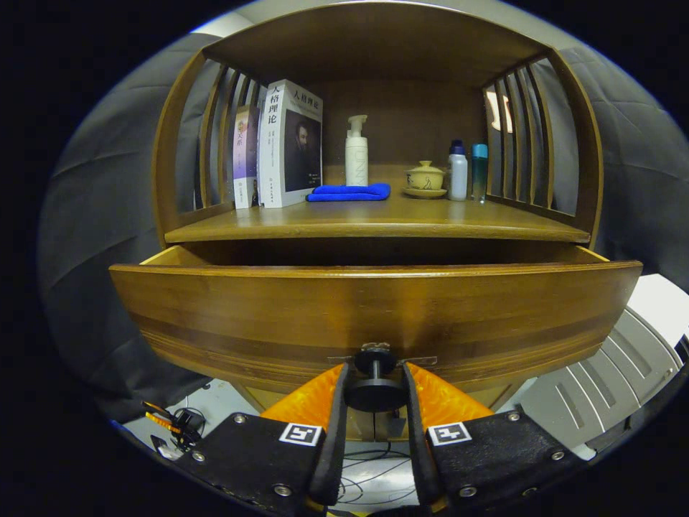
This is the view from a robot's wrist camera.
the smooth wooden countertop @ (376,221) camera depth - 0.215m
the glazed ceramic lidded cup @ (425,176)–the smooth wooden countertop @ (376,221) distance - 0.239m
measured distance pixel (233,294) to the soft blue cloth @ (349,192) - 0.303m
